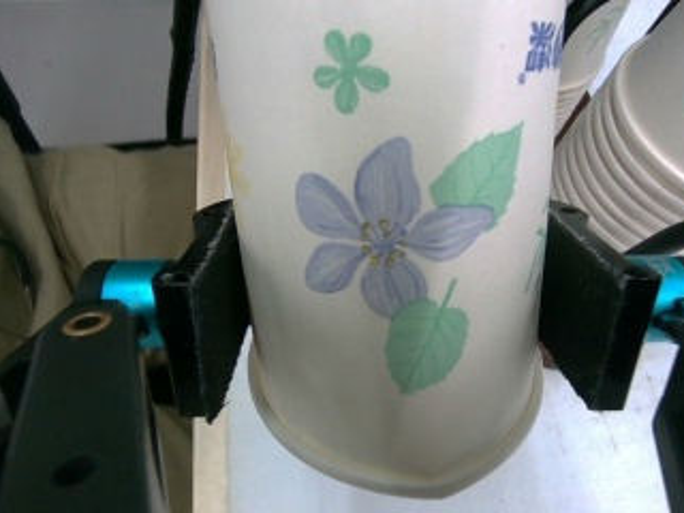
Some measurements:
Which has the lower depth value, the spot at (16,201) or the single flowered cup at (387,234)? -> The single flowered cup at (387,234).
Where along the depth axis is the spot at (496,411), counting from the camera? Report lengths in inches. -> 4 in.
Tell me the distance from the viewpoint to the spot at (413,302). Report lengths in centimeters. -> 8 cm.
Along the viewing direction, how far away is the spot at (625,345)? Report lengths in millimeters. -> 77 mm.
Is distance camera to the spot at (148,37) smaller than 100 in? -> Yes.
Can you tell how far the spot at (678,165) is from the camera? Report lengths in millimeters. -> 119 mm.
